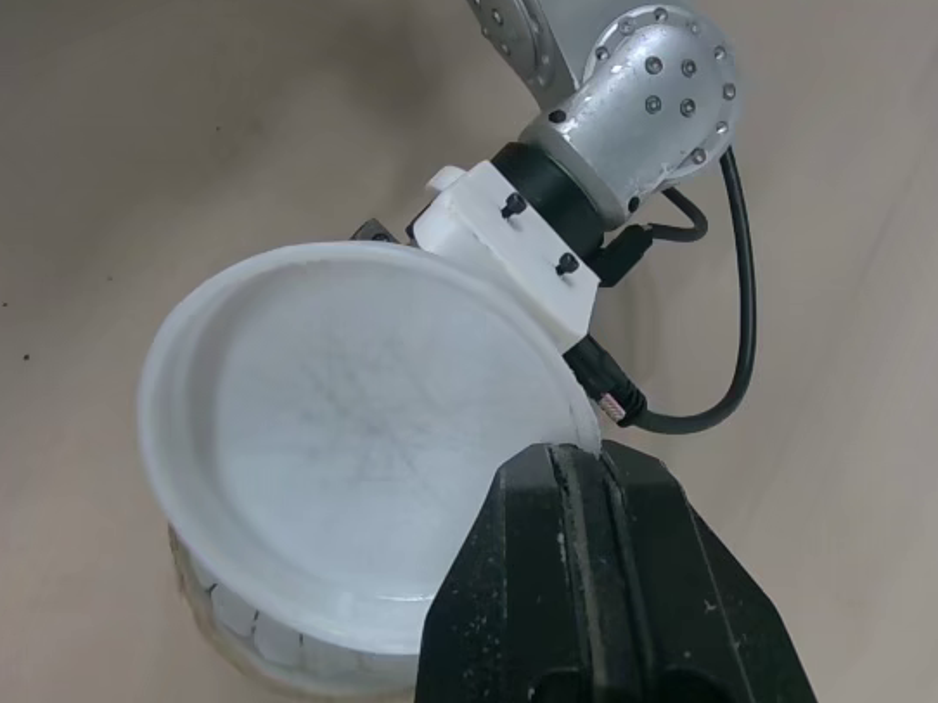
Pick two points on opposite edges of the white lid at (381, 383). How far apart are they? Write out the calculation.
True size ≈ 6.1 cm
Edge pixels: (213, 573), (476, 277)
Size in the image = √((476 − 213)² + (573 − 277)²) = 396 px
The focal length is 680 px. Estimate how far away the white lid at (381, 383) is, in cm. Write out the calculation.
Depth = focal length × true size ÷ size in the image = 680 × 6.1 ÷ 396 = 10.5 cm
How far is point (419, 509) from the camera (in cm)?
11.1
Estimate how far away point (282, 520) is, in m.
0.11
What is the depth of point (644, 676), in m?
0.06
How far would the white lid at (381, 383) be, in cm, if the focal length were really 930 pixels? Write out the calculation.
Depth = focal length × true size ÷ size in the image = 930 × 6.1 ÷ 396 = 14.3 cm
